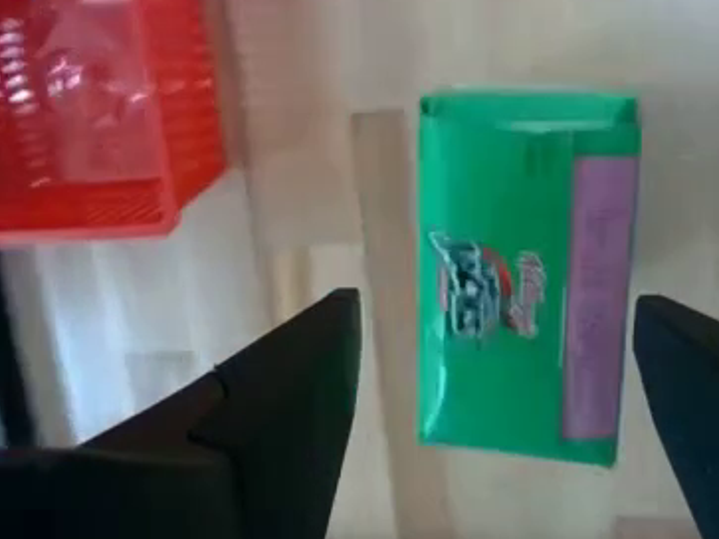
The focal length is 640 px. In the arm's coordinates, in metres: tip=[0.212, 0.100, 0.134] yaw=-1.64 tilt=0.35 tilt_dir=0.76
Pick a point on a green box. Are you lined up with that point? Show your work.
Green box: at (523, 268)
Going straight down, the gripper lands at: (511, 302)
Gap right in the picture ≈ 0.003 m
Gap up in the picture ≈ 0.006 m
Picture right, in the arm's axes = (cos(yaw), sin(yaw)) = (cos(-1.64), sin(-1.64)) = (-0.069, -0.998)
Picture up, in the arm's axes = (-sin(yaw), cos(yaw)) = (0.998, -0.069)
Move = gap right * picture right + gap up * picture up = 0.003 * (-0.069, -0.998) + 0.006 * (0.998, -0.069) = (0.006, -0.003) m
Target = tip + move = (0.212, 0.100) + (0.006, -0.003) = (0.218, 0.097) m
Length of the move = sqrt(0.006^2 + (-0.003)^2) = 0.007 m
Lined up (within 0.02 m)? 0.007 < 0.02, so yes
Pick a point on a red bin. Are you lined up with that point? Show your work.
Red bin: at (10, 62)
Going straight down, the gripper lands at: (511, 302)
Gap right in the picture ≈ -0.236 m
Gap up in the picture ≈ 0.063 m
Picture right, in the arm's axes = (cos(yaw), sin(yaw)) = (cos(-1.64), sin(-1.64)) = (-0.069, -0.998)
Picture up, in the arm's axes = (-sin(yaw), cos(yaw)) = (0.998, -0.069)
Move = gap right * picture right + gap up * picture up = -0.236 * (-0.069, -0.998) + 0.063 * (0.998, -0.069) = (0.079, 0.231) m
Target = tip + move = (0.212, 0.100) + (0.079, 0.231) = (0.291, 0.331) m
Length of the move = sqrt(0.079^2 + 0.231^2) = 0.244 m
Lined up (within 0.02 m)? 0.244 >= 0.02, so no
